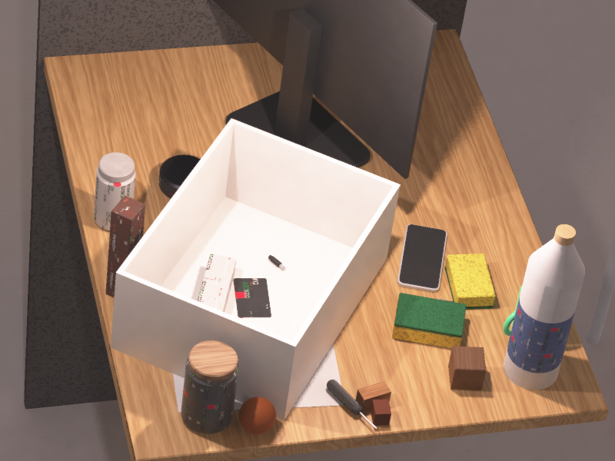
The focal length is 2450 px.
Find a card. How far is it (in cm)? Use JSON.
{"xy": [252, 297], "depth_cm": 392.2}
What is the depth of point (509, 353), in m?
3.838
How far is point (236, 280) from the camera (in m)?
3.946
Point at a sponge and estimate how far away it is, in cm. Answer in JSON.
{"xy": [470, 280], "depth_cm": 396.0}
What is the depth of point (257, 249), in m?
4.001
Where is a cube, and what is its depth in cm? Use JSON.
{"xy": [467, 368], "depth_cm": 380.1}
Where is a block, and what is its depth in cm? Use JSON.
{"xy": [372, 394], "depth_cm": 377.0}
